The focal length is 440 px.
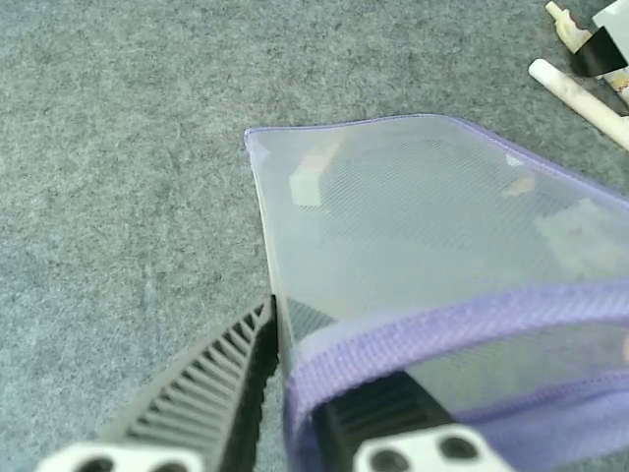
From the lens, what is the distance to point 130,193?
27.7 cm

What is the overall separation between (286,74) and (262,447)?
227 mm

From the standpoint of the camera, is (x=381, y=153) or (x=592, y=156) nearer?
(x=381, y=153)

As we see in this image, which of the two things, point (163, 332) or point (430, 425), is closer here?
point (430, 425)

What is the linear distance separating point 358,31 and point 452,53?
63 mm

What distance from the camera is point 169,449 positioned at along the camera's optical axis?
0.07 meters

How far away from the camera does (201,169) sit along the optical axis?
0.914 feet

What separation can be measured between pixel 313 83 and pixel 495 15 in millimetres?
128

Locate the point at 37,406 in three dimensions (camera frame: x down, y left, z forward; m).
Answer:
(0.098, 0.159, 0.256)

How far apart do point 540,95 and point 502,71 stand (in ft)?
0.09

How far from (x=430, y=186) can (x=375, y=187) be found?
30 millimetres

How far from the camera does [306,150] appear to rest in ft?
0.85

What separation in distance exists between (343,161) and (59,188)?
0.586 ft

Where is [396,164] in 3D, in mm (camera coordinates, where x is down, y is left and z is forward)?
(-40, -47, 249)

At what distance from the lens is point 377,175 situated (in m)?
0.24

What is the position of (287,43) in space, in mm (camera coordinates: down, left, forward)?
(-127, 17, 293)

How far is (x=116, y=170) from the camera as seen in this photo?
28.0 centimetres

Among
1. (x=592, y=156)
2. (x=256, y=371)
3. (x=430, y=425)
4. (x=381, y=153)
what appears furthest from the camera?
(x=592, y=156)

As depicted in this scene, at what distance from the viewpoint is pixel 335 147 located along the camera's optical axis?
260 millimetres

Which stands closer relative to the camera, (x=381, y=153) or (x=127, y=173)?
(x=381, y=153)

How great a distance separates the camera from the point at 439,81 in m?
0.28

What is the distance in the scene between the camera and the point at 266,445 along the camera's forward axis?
0.25 meters

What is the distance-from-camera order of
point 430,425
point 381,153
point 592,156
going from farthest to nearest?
point 592,156
point 381,153
point 430,425
